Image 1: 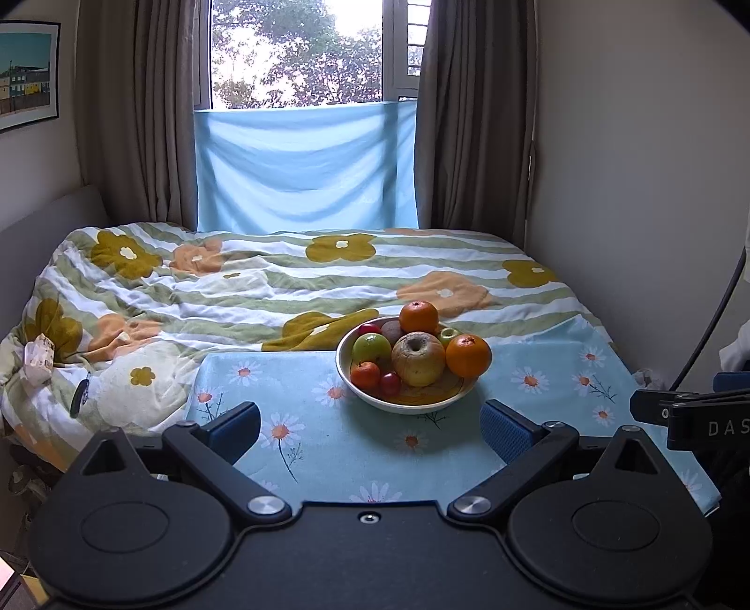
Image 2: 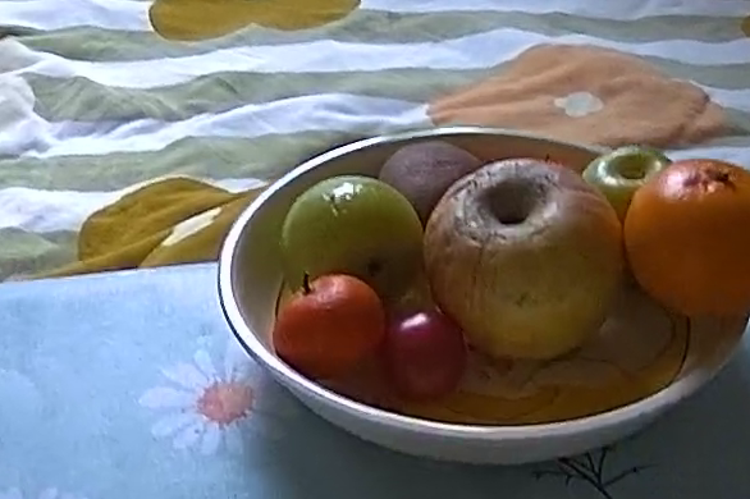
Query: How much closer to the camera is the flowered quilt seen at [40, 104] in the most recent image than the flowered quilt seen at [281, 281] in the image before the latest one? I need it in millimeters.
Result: 163
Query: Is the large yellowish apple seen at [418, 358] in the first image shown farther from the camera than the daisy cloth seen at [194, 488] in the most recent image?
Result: yep
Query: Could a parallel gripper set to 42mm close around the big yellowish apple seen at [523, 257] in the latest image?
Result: nope
